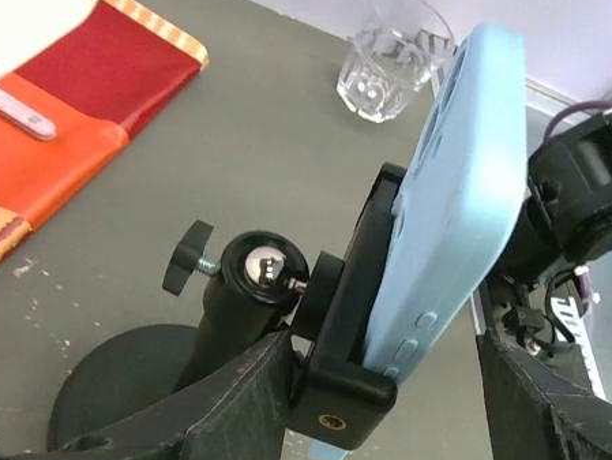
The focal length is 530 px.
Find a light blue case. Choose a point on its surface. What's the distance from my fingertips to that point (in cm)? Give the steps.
Where the fingertips would meet: pixel (385, 345), depth ~ 14.9 cm
Light blue case: pixel (458, 204), depth ~ 9.1 cm
Ahead = object depth - fingertip depth = 9.1 - 14.9 = -5.8 cm
Right of the fingertips ~ 1.2 cm
Down from the fingertips ~ -3.2 cm
Total distance = sqrt(ahead**2 + right**2 + down**2) = sqrt((-5.8)**2 + 1.2**2 + (-3.2)**2) = 6.7 cm
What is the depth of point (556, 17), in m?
0.62
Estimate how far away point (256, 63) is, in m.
0.46
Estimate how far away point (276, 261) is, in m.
0.16
